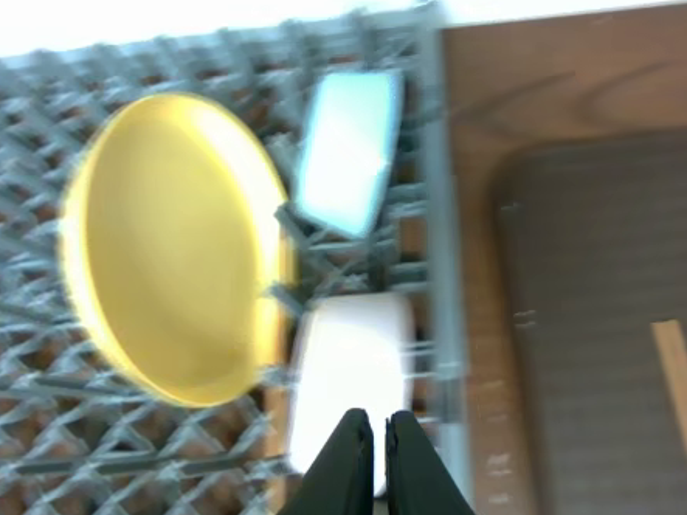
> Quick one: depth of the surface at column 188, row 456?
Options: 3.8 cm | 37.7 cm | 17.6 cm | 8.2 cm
37.7 cm
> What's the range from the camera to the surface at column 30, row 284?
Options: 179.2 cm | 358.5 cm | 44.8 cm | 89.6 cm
44.8 cm
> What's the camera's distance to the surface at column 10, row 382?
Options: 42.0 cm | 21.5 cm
42.0 cm
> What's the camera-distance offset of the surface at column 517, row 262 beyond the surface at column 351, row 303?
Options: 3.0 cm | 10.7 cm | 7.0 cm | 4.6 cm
10.7 cm
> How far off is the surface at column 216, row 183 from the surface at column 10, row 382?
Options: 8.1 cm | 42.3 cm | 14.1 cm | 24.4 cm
24.4 cm
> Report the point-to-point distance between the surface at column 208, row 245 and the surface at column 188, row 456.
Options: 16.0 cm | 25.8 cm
16.0 cm
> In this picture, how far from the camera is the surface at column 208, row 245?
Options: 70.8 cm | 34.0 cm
34.0 cm
